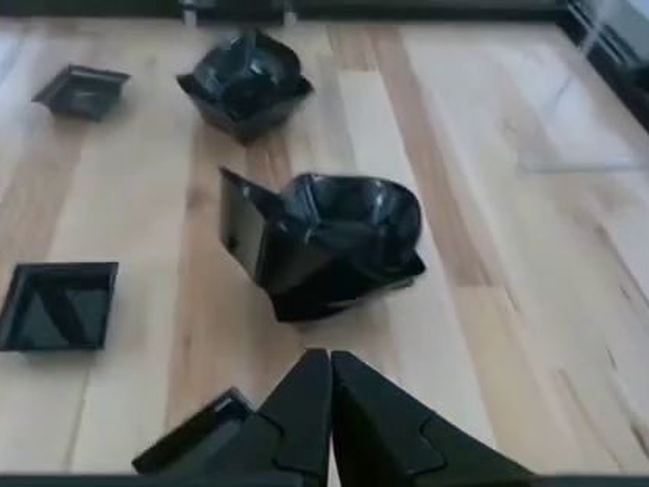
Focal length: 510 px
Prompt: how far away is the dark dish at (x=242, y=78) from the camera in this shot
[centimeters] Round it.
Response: Approximately 41 centimeters.

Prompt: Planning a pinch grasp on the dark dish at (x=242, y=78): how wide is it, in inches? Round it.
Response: I'd put it at 4 inches.

